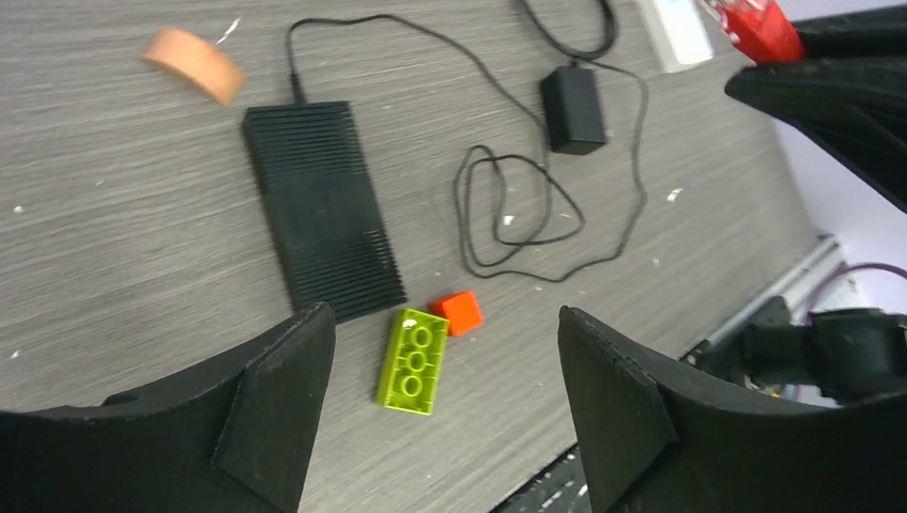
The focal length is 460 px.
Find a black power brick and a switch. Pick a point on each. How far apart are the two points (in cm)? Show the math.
Black power brick: pixel (572, 107), depth ≈ 40.0 cm
Switch: pixel (321, 203), depth ≈ 28.2 cm
Offset across the image ≈ 20.9 cm
Depth offset = 40.0 − 28.2 = 11.8 cm
Distance = √(offset across the image² + depth offset²) = √(20.9² + 11.8²) = 24.0 cm
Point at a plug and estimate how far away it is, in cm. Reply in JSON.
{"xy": [759, 26], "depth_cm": 13.9}
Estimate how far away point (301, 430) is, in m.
0.12
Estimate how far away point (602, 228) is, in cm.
43.7
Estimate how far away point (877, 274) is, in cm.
64.4
